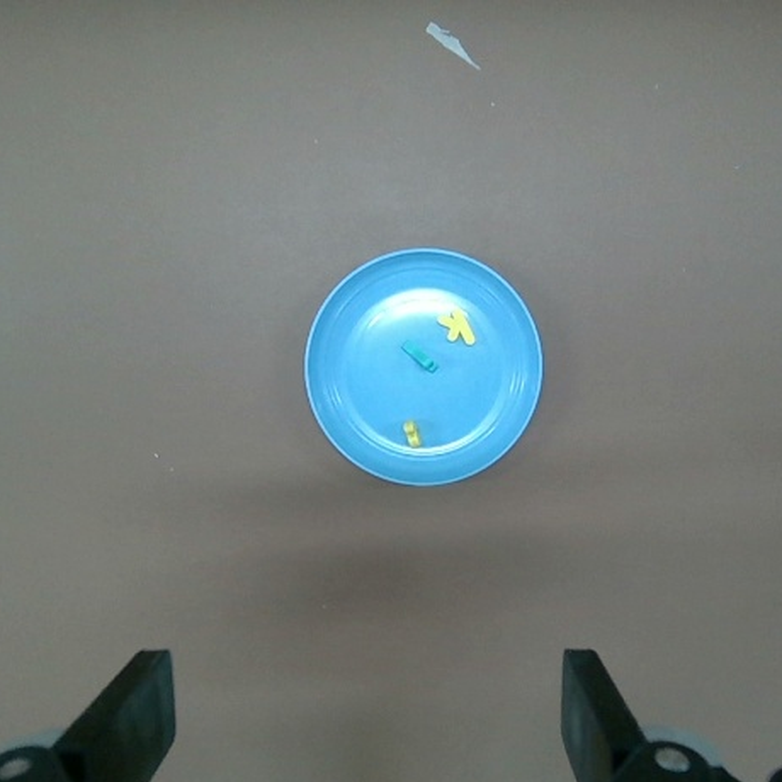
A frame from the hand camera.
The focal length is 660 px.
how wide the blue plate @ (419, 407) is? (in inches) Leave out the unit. 7.7
